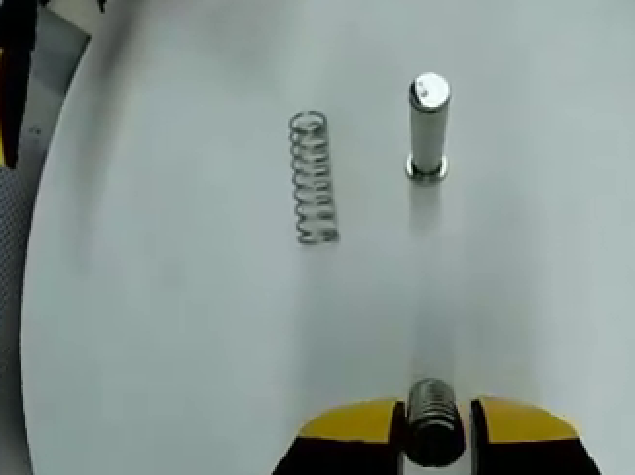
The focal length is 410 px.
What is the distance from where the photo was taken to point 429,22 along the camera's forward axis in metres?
0.17

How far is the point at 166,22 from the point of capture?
213mm

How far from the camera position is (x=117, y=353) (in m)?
0.17

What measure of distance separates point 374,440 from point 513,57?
16.5 cm

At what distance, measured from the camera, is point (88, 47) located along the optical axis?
0.23 metres

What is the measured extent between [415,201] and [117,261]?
13.9 centimetres

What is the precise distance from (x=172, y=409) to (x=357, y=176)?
0.413 ft

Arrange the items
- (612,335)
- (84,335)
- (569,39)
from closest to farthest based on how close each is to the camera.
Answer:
(612,335) → (569,39) → (84,335)

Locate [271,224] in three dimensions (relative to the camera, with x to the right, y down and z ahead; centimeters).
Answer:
(-1.9, -0.5, 16.5)

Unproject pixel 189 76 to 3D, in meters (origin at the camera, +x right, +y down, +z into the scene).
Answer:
(-0.070, -0.080, 0.196)

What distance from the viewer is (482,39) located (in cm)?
16.3

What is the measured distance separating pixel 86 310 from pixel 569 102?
0.25 m

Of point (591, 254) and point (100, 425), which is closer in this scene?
point (591, 254)

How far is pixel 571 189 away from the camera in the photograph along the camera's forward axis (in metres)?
0.14

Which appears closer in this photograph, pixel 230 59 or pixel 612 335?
pixel 612 335

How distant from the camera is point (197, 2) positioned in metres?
0.21

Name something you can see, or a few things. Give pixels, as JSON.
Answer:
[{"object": "small coiled steel-wire spring", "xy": [433, 425]}]

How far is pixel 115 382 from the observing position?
0.17 m
